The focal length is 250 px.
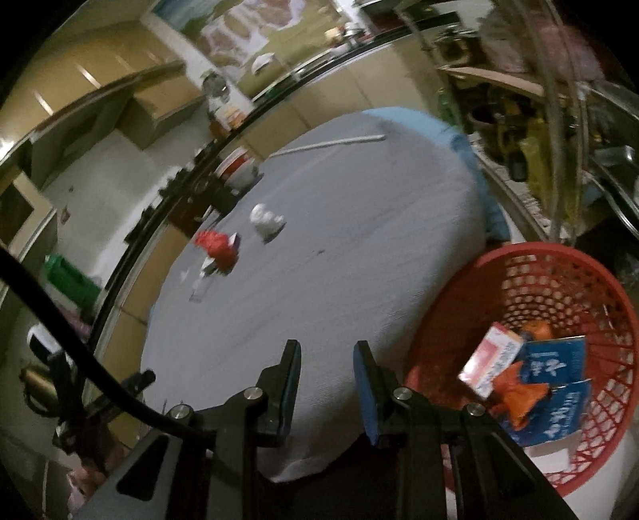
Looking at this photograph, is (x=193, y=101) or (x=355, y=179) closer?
(x=355, y=179)

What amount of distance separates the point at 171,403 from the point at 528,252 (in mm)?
510

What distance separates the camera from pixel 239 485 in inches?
1.56

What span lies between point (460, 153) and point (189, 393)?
0.480 meters

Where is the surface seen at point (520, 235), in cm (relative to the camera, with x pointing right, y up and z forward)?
(74.7, 17.4, 69.4)

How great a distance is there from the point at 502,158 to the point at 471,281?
796 millimetres

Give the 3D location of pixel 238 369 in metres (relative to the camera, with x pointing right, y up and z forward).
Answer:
(-0.095, -0.098, 0.252)

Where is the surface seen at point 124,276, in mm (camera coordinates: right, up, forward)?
(-703, 19, 656)

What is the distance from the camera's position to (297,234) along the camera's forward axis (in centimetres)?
33.6

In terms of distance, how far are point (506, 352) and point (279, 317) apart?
0.858 feet

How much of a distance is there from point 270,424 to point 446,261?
17.9 centimetres

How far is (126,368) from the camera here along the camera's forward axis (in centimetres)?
57.4

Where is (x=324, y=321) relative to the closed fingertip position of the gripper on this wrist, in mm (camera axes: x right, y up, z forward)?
(0, 1, 89)

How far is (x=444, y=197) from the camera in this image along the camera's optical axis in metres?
0.205

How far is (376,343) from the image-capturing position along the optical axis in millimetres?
175

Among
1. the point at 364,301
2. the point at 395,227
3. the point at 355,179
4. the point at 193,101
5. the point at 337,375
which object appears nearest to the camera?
the point at 337,375

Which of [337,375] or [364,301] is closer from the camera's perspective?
[337,375]

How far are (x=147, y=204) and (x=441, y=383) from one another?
1.804 meters

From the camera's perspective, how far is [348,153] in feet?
1.327

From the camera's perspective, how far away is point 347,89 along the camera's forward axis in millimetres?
1164

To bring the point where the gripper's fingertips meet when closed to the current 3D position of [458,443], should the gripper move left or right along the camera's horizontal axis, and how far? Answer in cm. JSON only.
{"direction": "right", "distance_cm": 4.2}

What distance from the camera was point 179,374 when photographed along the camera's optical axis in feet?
1.085

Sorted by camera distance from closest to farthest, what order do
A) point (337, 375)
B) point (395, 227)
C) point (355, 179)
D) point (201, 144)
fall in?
1. point (337, 375)
2. point (395, 227)
3. point (355, 179)
4. point (201, 144)

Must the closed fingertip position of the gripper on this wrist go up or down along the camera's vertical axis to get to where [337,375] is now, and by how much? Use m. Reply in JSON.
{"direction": "down", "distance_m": 0.035}

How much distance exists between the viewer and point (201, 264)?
53.9 cm

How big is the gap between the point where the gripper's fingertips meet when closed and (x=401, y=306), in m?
0.080

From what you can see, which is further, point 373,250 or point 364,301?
point 373,250
